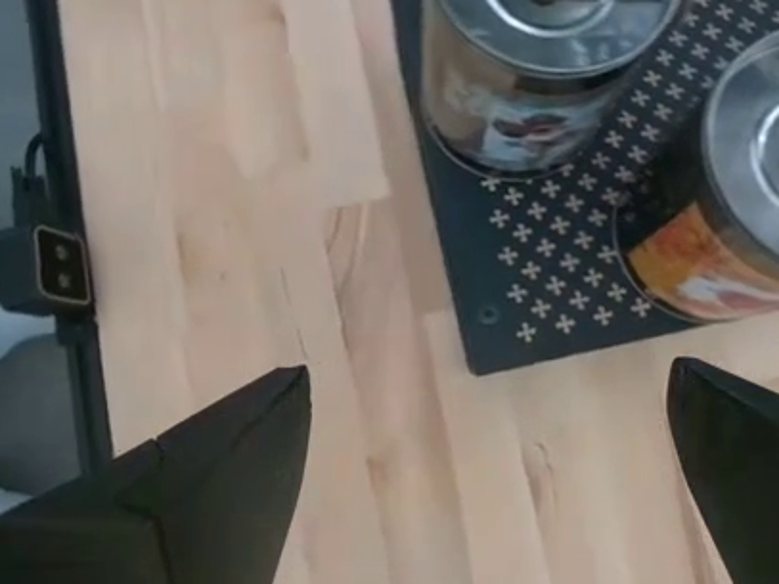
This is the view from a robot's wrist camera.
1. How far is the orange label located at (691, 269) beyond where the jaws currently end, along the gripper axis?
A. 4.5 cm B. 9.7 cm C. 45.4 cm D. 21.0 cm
B. 9.7 cm
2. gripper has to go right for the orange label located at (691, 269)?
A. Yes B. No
A. Yes
